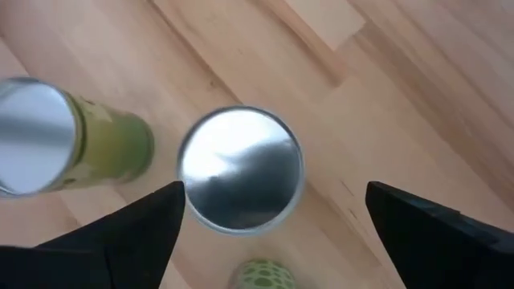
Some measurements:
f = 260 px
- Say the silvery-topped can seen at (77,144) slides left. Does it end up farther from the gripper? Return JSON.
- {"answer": true}
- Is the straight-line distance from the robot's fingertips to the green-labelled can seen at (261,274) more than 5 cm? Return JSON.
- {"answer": true}
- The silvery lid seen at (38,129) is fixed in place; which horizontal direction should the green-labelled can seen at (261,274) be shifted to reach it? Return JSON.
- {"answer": "left"}
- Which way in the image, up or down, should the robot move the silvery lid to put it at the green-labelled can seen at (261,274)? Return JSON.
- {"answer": "down"}
